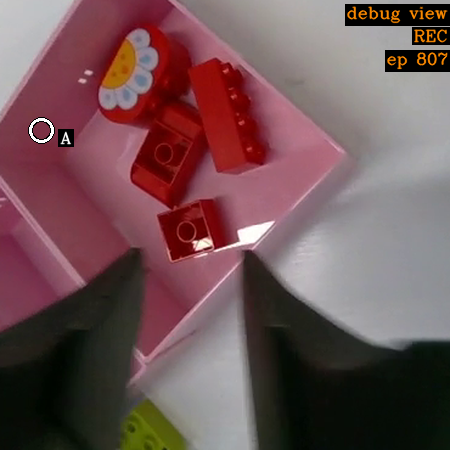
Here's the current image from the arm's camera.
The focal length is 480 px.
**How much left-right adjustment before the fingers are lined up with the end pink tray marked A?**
Left: 0.105 metres

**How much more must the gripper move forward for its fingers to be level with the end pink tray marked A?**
0.153 metres

